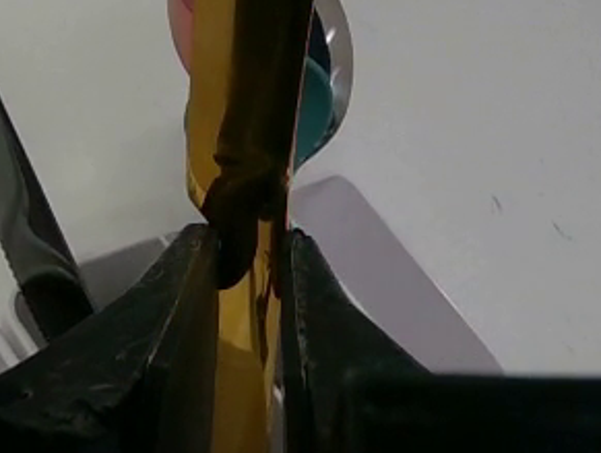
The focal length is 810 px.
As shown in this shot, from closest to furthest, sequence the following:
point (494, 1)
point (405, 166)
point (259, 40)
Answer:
point (259, 40), point (405, 166), point (494, 1)

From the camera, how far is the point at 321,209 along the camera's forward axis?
27.4 centimetres

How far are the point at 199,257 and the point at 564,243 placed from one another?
32.9 cm

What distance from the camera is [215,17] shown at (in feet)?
0.399

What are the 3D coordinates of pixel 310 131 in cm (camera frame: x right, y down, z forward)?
(0.3, -2.7, 22.7)

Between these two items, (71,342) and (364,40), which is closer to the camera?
(71,342)

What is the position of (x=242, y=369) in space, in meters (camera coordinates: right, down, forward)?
(-0.010, 0.024, 0.137)

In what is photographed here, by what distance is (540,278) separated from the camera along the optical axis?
401 millimetres

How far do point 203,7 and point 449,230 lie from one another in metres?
0.286

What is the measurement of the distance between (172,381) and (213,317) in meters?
0.043

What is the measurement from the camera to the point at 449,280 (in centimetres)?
37.9

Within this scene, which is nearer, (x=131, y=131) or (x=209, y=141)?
(x=209, y=141)

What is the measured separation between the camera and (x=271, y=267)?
13.9 cm

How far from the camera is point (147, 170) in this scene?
344 mm

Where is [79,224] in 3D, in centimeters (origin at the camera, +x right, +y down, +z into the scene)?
(-8.8, -0.1, 32.1)

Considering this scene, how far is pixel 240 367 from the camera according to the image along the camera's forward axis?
0.137 m

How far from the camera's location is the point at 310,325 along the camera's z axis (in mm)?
99

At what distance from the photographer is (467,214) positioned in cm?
40.3

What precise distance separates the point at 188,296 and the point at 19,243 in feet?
0.195

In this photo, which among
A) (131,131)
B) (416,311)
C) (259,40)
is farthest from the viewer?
(131,131)

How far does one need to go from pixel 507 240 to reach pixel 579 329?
5.3 cm

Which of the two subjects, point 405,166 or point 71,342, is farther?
point 405,166

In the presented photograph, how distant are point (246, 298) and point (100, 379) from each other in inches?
2.28
